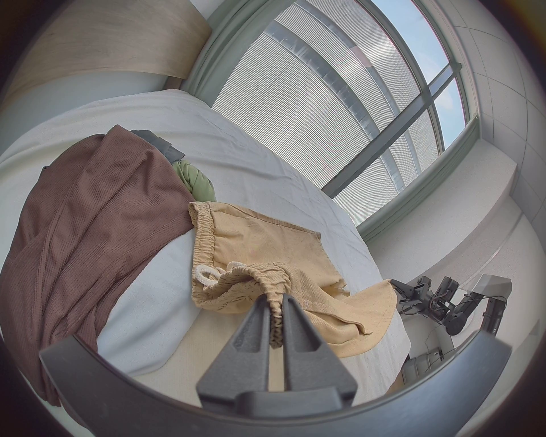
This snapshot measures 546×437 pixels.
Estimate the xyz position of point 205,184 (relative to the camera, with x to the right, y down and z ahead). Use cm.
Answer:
(-13.5, -6.9, 27.4)

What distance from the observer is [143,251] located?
135 millimetres

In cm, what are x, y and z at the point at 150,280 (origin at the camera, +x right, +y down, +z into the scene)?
(-13.5, 6.7, 12.5)

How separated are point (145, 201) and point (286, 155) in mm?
1242

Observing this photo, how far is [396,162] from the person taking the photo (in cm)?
123.8

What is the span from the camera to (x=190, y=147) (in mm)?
380

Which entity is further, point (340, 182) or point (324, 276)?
point (340, 182)

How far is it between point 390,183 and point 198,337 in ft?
6.640

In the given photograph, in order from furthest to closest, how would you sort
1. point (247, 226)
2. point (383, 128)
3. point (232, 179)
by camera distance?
point (383, 128)
point (232, 179)
point (247, 226)

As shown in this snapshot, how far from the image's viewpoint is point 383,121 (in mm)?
1052

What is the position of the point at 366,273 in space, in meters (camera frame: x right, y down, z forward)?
(0.533, 0.312, 0.730)

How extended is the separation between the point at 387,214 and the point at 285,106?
1687mm

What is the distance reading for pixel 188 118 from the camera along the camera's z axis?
1.637ft

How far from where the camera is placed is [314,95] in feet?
3.007

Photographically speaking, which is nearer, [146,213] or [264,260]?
[146,213]

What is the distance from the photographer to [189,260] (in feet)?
0.598

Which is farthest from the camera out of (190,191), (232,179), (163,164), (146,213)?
(232,179)

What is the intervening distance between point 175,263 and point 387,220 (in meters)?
2.214

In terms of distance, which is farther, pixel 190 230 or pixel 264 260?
pixel 264 260

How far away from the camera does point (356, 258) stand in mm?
771

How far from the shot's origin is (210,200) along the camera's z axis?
27.7cm

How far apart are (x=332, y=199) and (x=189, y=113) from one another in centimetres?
145.2

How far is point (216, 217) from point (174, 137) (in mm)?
335
